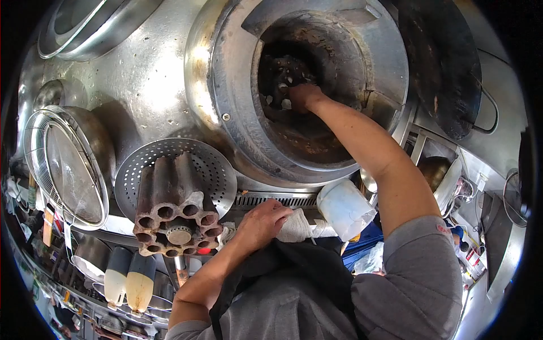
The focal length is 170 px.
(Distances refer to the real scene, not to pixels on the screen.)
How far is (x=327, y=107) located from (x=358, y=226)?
42.1cm

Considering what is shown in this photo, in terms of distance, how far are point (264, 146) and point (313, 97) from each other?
170mm

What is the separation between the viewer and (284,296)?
0.191 m

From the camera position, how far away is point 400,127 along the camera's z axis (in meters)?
0.476

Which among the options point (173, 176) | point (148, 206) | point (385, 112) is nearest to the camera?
point (148, 206)

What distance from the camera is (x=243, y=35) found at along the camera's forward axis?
6.89 inches

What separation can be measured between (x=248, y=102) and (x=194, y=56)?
0.116 metres

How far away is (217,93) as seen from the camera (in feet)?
0.748

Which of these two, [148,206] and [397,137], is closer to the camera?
[148,206]

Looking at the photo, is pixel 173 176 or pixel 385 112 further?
pixel 385 112

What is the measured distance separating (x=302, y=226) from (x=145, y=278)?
1.621ft

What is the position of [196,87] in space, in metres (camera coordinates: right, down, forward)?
(-0.111, -0.132, 0.231)

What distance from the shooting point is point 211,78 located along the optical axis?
0.216m

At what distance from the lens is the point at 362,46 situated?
11.79 inches

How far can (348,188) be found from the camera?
47.0cm

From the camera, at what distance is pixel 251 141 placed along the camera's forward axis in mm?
280

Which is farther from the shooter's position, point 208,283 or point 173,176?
point 208,283

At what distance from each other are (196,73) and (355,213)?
0.489 metres

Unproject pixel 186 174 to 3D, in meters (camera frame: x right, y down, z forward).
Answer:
(-0.124, 0.004, 0.245)

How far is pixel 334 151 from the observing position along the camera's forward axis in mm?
376

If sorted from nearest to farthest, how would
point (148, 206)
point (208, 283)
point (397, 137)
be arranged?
point (148, 206) → point (208, 283) → point (397, 137)

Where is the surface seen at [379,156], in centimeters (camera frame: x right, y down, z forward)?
(18.1, -2.6, 23.9)

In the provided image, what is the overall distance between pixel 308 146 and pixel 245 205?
24.8 cm
